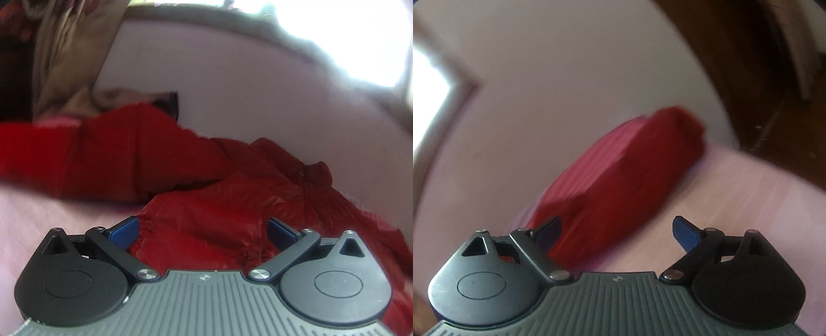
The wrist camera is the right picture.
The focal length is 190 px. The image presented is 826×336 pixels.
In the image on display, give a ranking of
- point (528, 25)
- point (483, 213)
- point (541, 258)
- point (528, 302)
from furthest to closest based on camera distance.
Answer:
point (483, 213) → point (528, 25) → point (541, 258) → point (528, 302)

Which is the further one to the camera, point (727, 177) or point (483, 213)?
point (483, 213)

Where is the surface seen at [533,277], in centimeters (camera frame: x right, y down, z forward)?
(-2.6, 3.5, 5.1)

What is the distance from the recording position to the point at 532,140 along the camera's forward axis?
37.0 cm

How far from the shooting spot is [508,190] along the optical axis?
38.2 centimetres

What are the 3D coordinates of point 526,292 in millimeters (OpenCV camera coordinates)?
(-26, 36, 43)

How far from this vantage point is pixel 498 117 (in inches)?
12.97

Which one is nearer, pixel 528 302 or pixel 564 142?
pixel 528 302

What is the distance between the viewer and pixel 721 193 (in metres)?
0.208

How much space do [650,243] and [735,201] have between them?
0.386 ft

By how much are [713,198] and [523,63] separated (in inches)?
15.86

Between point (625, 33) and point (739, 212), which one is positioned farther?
point (625, 33)

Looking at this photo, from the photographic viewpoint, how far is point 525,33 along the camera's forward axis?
0.283 m

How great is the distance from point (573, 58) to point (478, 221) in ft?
1.435

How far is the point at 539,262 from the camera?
0.062 metres

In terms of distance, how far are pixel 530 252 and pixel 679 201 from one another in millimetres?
217

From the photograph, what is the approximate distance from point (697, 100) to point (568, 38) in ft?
1.164

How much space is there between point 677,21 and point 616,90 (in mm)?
259

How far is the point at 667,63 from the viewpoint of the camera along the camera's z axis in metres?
0.395

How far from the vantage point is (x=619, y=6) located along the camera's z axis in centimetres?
31.1

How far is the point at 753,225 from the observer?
155 mm

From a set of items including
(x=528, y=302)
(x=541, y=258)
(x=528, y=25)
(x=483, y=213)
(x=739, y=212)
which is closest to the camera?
(x=528, y=302)

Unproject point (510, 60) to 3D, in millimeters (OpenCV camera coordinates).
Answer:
(-209, -219, 296)
